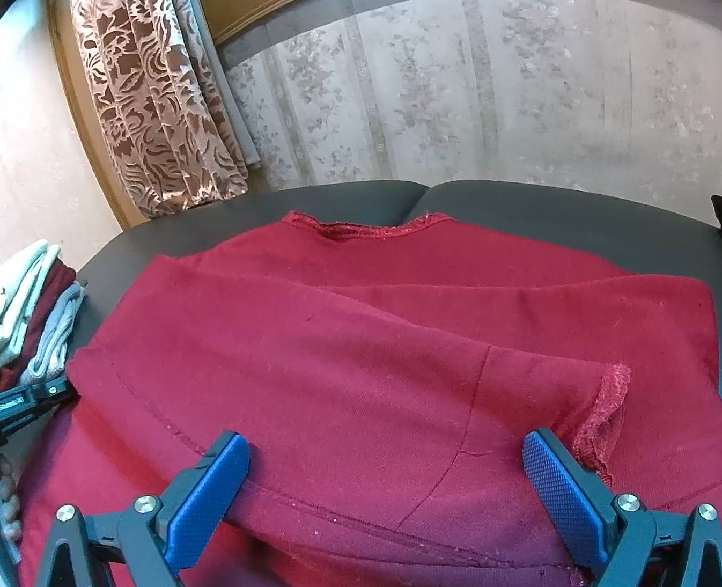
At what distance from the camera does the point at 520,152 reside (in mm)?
385

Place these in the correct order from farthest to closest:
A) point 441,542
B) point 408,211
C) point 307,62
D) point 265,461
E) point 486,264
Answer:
1. point 307,62
2. point 408,211
3. point 486,264
4. point 265,461
5. point 441,542

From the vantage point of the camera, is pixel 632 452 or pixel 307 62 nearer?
pixel 632 452

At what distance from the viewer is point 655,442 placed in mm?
84

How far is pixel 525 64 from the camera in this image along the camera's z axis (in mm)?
301

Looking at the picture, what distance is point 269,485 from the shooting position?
0.109m

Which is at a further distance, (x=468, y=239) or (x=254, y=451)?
(x=468, y=239)

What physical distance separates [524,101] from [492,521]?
0.442 metres

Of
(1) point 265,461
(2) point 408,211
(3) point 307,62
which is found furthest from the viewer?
(3) point 307,62

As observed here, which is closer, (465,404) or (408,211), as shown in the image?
(465,404)

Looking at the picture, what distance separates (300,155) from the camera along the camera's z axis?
574 mm

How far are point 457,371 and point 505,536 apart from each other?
0.230 feet

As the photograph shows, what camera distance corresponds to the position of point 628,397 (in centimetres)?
10.5

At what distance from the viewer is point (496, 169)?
0.421 m

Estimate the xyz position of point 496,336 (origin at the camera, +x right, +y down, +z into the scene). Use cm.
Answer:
(6.4, 2.0, 14.8)

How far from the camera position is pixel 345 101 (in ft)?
1.519

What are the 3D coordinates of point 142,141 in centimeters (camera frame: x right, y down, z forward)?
(-44.5, -32.0, 51.3)

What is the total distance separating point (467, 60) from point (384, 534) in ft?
1.561

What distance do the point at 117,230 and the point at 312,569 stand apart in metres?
1.933

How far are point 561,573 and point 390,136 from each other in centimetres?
52.7

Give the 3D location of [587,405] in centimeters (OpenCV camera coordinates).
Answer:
(8.8, 4.2, 10.2)

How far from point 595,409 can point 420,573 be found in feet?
0.291

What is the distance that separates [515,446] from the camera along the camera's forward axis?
10.7cm
